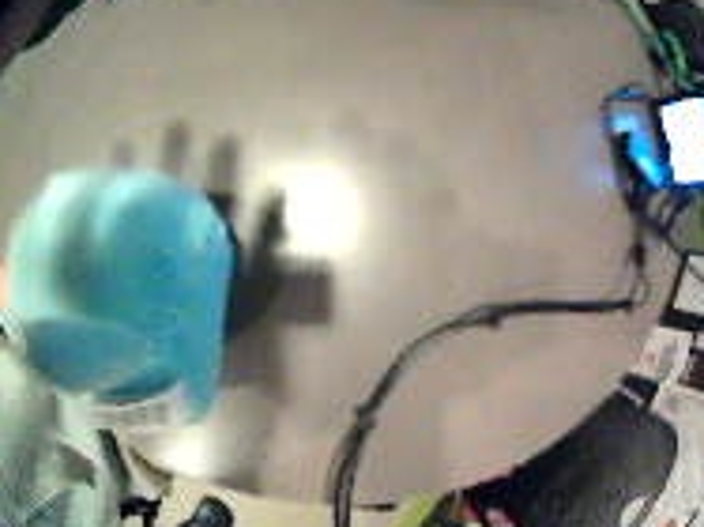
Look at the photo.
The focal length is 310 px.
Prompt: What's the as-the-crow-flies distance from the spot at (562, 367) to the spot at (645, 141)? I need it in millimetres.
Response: 294mm

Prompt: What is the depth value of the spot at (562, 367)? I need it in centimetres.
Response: 24.1cm

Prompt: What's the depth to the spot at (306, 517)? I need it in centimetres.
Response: 105.2cm

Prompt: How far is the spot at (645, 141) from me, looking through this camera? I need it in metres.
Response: 0.232m

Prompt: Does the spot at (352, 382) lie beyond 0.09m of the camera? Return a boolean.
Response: true

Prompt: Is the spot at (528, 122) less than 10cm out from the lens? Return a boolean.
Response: false

